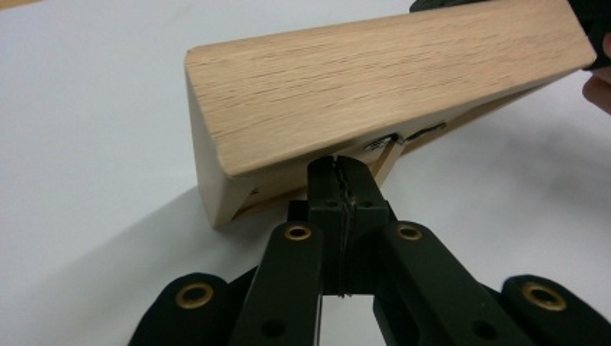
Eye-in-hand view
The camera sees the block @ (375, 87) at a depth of 89 millimetres.
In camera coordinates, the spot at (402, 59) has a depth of 93 millimetres.
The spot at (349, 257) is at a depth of 76 millimetres.
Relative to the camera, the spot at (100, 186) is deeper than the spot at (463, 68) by 77 millimetres.
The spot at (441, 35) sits 99 millimetres from the camera.
